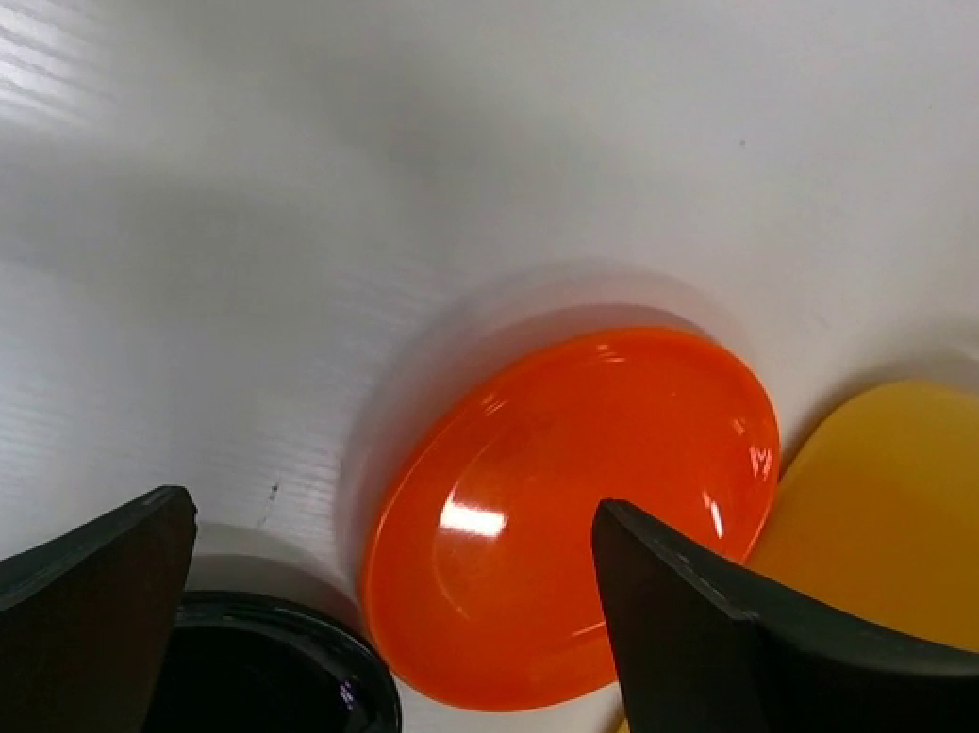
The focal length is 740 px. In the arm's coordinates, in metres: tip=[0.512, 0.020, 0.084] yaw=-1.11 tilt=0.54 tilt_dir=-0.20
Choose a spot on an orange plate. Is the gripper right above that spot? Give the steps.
Orange plate: at (570, 513)
Spot straight below the gripper: (316, 386)
Gap right in the picture ≈ 0.084 m
Gap up in the picture ≈ -0.057 m
Picture right, in the arm's axes = (cos(yaw), sin(yaw)) = (cos(-1.11), sin(-1.11)) = (0.445, -0.896)
Picture up, in the arm's axes = (-sin(yaw), cos(yaw)) = (0.896, 0.445)
Move = gap right · picture right + gap up · picture up = 0.084 · (0.445, -0.896) + (-0.057) · (0.896, 0.445) = (-0.014, -0.101) m
Goal = tip + move = (0.512, 0.020) + (-0.014, -0.101) = (0.498, -0.081) m
Length of the move = √((-0.014)² + (-0.101)²) = 0.102 m
Lined up (within 0.02 m)? 0.102 ≥ 0.02, so no
